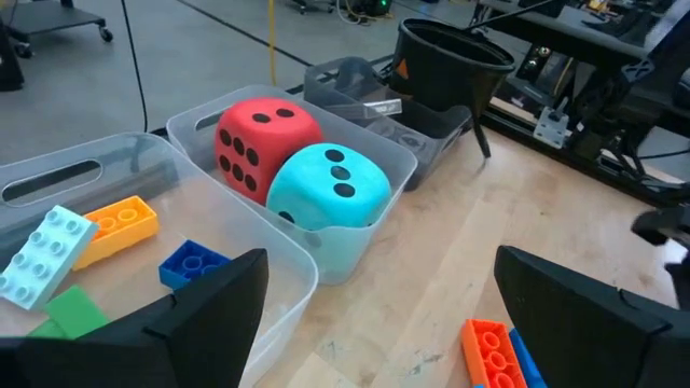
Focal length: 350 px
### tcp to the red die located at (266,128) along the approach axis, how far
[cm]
21.0

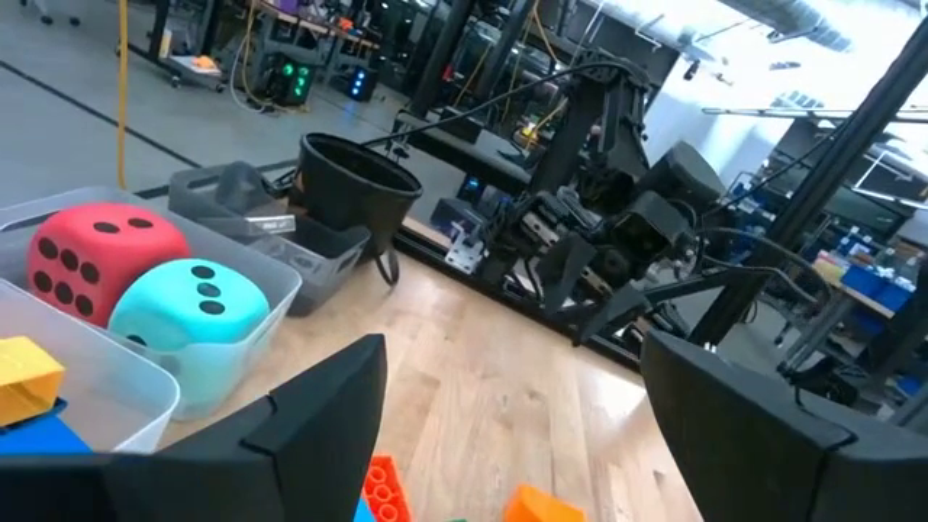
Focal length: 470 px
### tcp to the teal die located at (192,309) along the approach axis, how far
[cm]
19.5

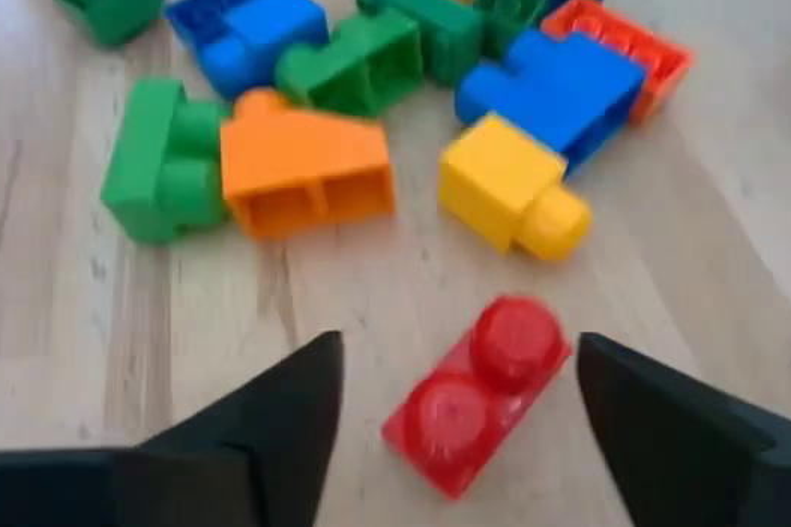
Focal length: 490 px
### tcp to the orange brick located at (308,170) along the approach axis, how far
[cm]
8.2

